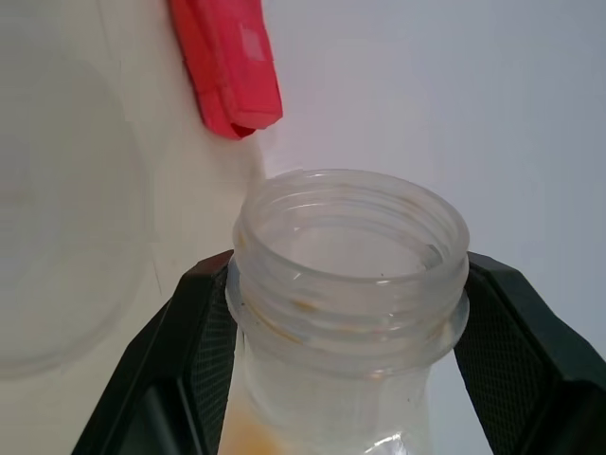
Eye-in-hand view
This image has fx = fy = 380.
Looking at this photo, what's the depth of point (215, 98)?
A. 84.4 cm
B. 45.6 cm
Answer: B
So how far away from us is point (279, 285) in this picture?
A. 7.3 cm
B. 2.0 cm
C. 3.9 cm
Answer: A
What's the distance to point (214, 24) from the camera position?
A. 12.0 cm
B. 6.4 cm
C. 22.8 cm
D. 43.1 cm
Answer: D
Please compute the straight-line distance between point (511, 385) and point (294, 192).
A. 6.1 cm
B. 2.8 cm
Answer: A
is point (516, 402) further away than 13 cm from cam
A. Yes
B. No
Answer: B
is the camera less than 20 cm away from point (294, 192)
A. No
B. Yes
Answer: B
